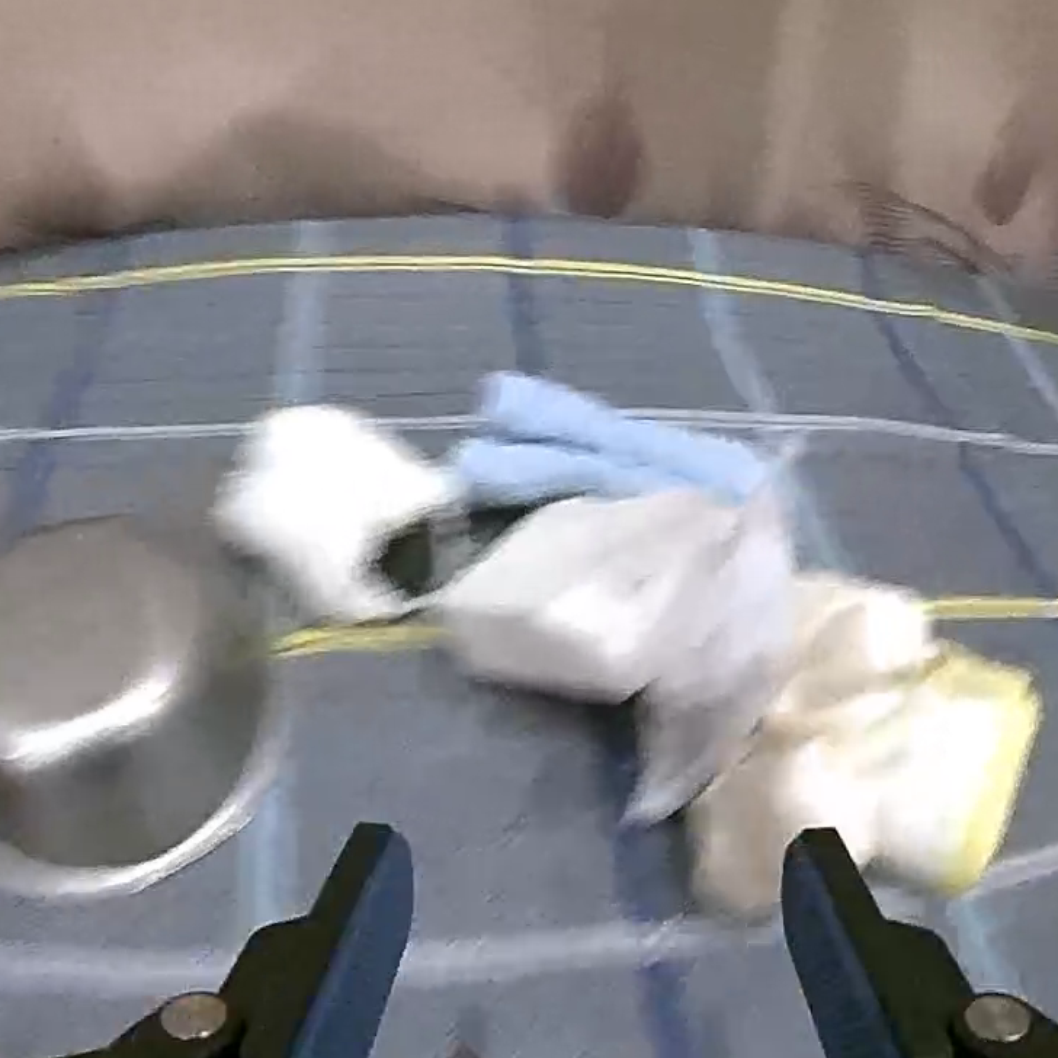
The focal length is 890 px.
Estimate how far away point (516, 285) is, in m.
0.416
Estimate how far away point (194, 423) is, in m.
0.332
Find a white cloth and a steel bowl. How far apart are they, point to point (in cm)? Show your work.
White cloth: at (321, 489), depth ≈ 26.7 cm
Steel bowl: at (96, 699), depth ≈ 20.6 cm
Gap across the image ≈ 7.6 cm
Depth gap = 26.7 - 20.6 = 6.1 cm
Straight-line distance = √(gap across the image² + depth gap²) = √(7.6² + 6.1²) = 9.7 cm
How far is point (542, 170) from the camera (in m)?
0.434
